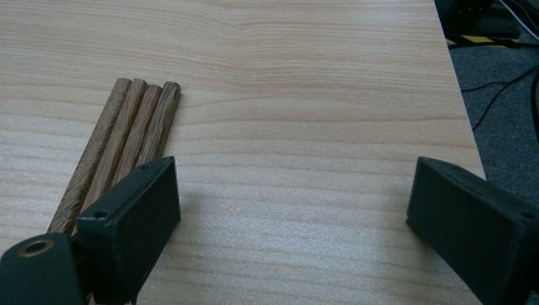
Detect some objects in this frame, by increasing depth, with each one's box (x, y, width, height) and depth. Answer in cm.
brown wooden stick: [47, 79, 84, 154]; 9.6 cm
brown wooden stick: [83, 79, 64, 132]; 10.2 cm
brown wooden stick: [112, 85, 49, 101]; 10.4 cm
brown wooden stick: [136, 81, 45, 84]; 11.1 cm

